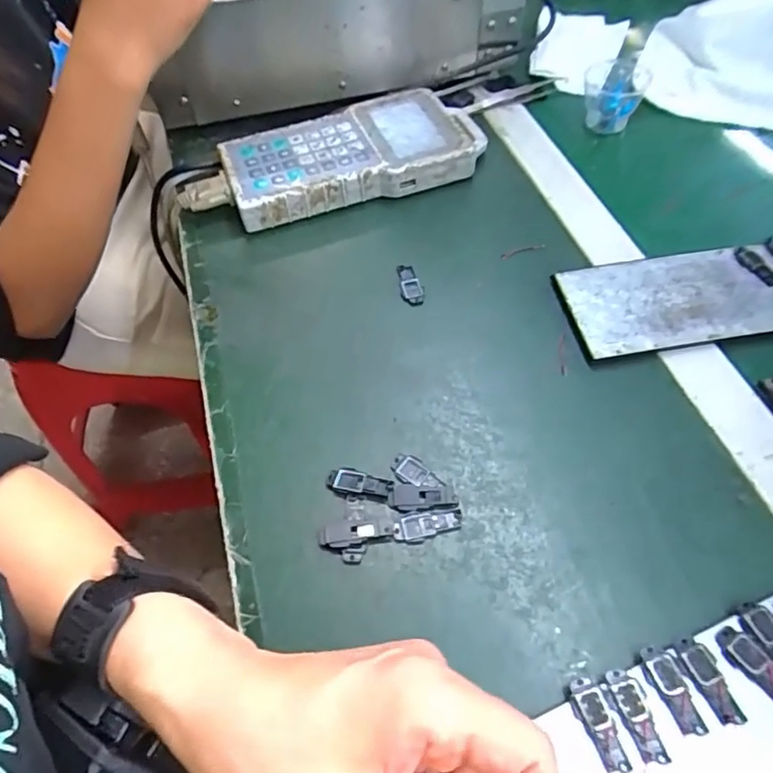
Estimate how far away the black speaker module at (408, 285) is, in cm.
44.3
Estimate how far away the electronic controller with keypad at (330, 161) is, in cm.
50.7
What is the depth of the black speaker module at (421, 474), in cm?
35.2
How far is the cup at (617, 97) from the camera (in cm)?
54.0
